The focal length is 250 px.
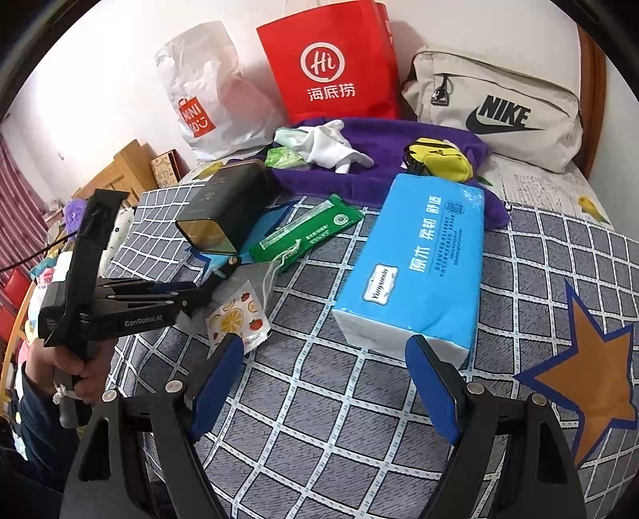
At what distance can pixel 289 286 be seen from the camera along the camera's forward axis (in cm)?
23.4

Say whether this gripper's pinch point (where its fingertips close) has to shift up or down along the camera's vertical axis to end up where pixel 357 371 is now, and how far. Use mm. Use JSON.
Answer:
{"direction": "down", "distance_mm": 36}

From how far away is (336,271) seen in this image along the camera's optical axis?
0.769ft

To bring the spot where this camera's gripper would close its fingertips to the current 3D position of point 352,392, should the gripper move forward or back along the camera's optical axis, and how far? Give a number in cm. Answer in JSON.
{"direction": "forward", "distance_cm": 3.2}

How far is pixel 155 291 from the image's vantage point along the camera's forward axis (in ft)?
0.69

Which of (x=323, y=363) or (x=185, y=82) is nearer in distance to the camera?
(x=323, y=363)

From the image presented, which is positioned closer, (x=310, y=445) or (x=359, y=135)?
(x=310, y=445)

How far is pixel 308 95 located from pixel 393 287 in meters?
0.44

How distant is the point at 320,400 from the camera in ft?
0.54

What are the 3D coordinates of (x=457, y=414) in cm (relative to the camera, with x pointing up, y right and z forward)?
(-4.6, 4.2, 6.1)

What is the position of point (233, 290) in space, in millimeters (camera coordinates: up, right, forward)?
(-20, -94, 241)

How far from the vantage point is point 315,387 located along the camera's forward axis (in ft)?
0.56

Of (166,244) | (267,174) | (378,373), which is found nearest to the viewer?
(378,373)

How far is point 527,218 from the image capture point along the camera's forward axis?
0.674ft

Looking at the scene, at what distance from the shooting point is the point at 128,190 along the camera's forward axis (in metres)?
0.82

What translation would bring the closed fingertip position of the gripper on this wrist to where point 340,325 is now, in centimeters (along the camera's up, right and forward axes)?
(0.0, 1.0, 3.5)

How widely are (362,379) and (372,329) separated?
4.8 centimetres

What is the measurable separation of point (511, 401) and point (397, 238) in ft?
0.42

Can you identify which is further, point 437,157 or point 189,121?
point 189,121

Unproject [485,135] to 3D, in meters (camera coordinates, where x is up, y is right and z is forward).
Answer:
(0.220, 0.259, 0.288)

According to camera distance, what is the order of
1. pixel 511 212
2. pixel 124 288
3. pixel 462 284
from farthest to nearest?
pixel 511 212 → pixel 124 288 → pixel 462 284

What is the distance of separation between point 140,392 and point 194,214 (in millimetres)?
211

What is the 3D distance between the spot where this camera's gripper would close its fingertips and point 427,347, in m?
0.05

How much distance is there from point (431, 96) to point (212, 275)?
1.423 ft

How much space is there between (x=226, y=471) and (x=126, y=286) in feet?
0.64

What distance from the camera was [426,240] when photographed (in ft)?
0.51

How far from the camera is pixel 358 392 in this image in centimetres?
16.0
